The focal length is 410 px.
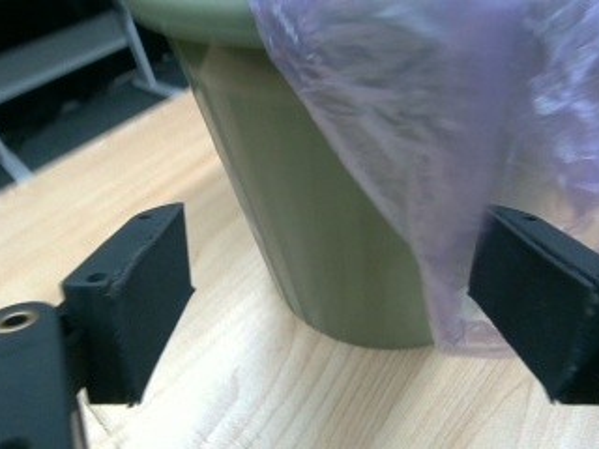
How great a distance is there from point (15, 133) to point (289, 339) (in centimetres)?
204.8

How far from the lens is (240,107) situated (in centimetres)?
13.8

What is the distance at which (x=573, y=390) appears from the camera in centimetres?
7.2

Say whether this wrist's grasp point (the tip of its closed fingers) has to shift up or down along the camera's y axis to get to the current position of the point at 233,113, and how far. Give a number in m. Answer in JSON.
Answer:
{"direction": "up", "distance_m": 0.046}

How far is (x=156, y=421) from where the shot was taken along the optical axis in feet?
0.743

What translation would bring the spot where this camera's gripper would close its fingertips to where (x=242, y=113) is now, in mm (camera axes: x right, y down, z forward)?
(-30, -45, 27)

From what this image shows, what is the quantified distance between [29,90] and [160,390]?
6.691ft

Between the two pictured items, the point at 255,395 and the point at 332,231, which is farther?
the point at 255,395

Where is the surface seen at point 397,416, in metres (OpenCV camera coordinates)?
(0.052, 0.102, 0.214)

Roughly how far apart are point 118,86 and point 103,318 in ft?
7.716

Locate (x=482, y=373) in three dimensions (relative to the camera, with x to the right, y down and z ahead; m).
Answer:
(0.101, 0.083, 0.225)

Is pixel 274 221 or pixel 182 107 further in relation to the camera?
pixel 182 107

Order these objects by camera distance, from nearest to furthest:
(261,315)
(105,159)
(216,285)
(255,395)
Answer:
(255,395) < (261,315) < (216,285) < (105,159)

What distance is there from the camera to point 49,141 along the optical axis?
1779mm

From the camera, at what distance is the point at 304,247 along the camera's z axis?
0.187m

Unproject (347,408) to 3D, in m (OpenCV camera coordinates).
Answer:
(0.026, 0.100, 0.220)

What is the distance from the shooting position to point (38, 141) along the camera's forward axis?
1789 millimetres

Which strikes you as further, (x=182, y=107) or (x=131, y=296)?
(x=182, y=107)

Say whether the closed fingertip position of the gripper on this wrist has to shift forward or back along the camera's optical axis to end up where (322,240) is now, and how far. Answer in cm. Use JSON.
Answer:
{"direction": "forward", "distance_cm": 6.5}

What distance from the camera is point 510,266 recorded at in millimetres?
84

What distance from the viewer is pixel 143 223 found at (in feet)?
0.304

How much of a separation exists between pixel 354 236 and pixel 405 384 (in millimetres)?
106

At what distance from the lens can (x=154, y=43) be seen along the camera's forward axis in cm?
209.3

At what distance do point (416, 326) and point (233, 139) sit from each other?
0.465 feet

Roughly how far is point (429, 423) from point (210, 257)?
18.6cm

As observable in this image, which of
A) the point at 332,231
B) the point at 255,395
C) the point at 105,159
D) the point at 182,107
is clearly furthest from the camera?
the point at 182,107

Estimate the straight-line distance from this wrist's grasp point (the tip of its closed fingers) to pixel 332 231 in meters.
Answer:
0.059
